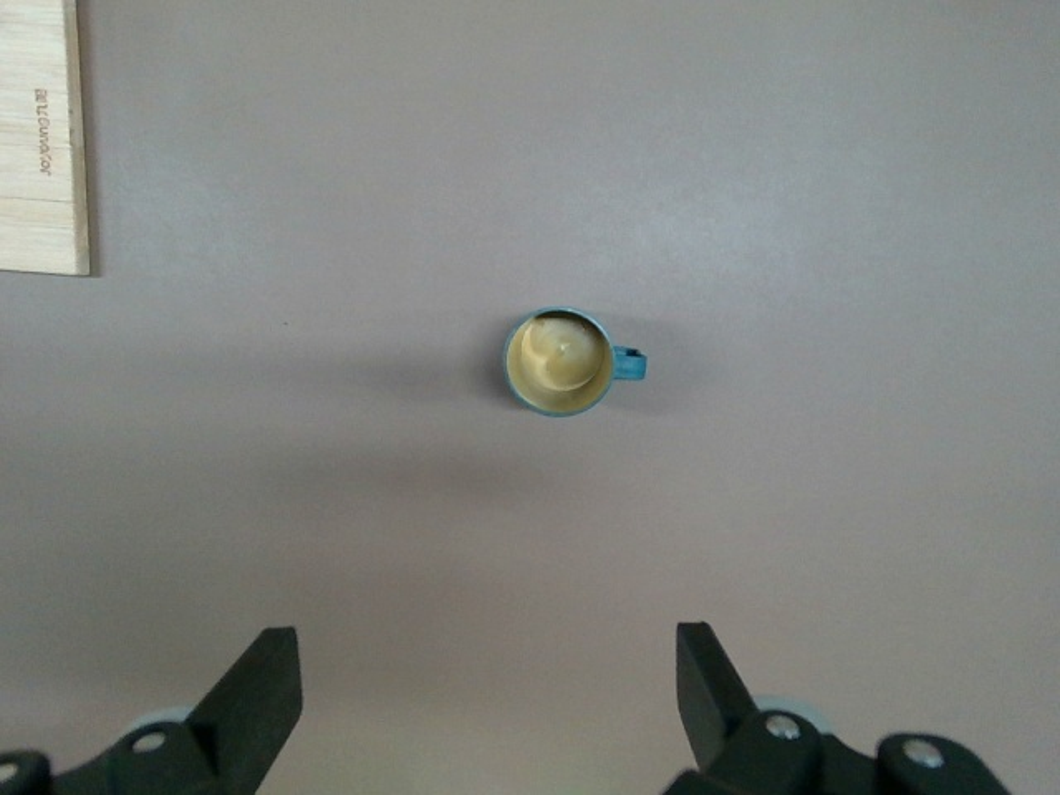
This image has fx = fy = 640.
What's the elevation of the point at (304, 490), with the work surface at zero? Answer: 0.00 m
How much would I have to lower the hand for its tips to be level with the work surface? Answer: 0.41 m
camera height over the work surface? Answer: 0.56 m
